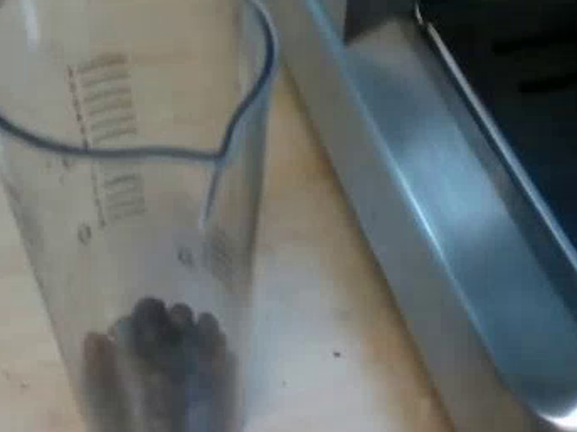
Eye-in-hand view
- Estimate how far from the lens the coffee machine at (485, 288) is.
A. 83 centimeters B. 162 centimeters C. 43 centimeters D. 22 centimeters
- D
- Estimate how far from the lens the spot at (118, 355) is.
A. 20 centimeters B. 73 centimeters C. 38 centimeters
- A
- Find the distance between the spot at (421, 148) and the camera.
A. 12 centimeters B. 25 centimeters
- B
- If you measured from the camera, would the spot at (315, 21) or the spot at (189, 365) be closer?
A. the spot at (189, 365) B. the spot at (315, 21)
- A
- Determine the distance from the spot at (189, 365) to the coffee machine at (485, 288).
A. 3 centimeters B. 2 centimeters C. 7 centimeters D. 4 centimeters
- C
